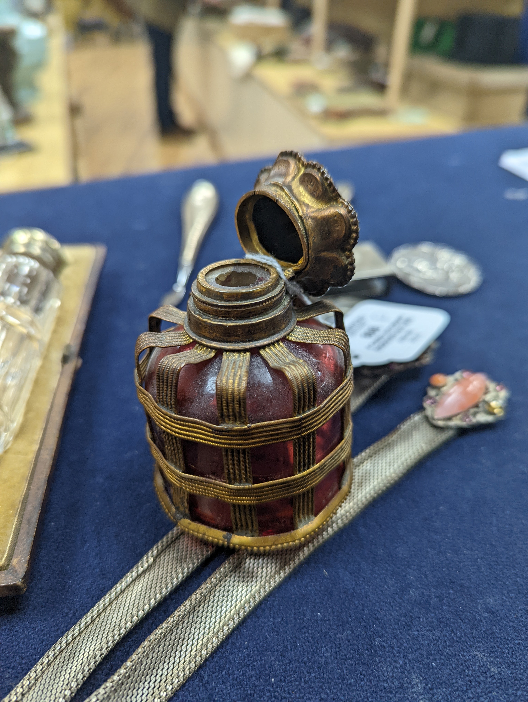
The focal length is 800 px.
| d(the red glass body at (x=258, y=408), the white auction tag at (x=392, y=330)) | 9.7 cm |
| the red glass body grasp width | 4.1 cm |
